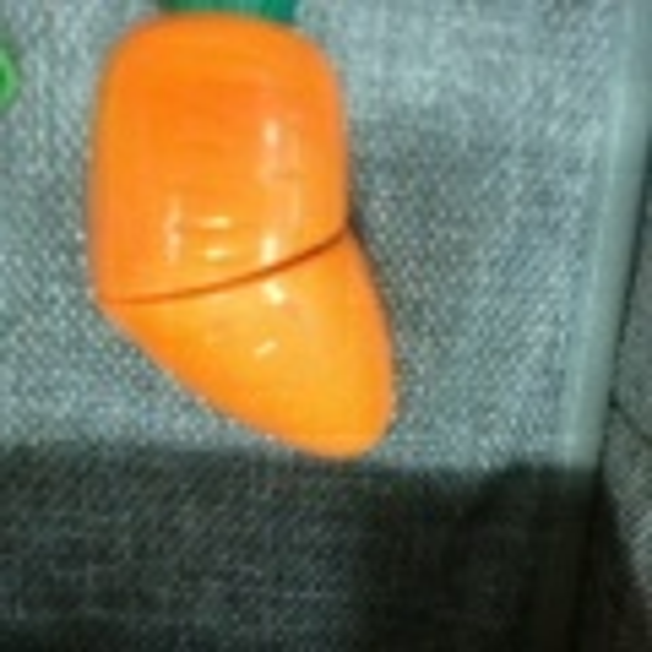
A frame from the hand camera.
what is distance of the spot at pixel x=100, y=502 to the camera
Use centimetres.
14.9 cm, roughly.

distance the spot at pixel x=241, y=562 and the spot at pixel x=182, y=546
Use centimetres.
They're about 1.1 cm apart.

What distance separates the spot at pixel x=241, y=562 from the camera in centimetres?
Close to 15.4 cm.

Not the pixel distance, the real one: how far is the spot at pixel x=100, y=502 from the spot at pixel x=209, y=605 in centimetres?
Roughly 2.8 cm.

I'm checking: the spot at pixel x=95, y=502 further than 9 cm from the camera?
Yes

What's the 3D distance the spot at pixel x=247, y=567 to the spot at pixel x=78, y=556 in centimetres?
Around 3.0 cm.

